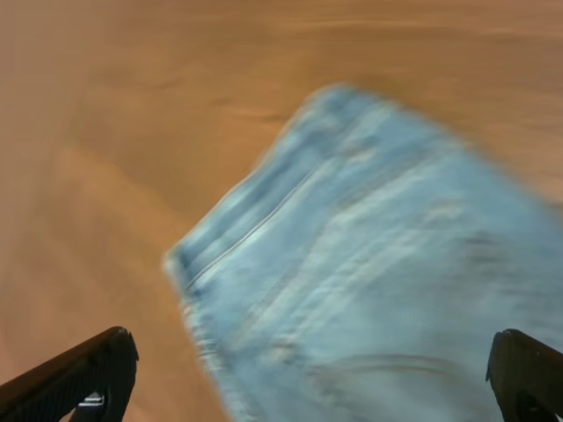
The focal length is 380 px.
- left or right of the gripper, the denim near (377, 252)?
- right
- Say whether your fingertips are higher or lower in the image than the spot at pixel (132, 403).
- higher
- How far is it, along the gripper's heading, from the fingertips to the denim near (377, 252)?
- 0.132 m
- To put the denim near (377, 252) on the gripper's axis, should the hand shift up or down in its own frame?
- down
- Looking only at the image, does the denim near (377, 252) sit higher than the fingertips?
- yes
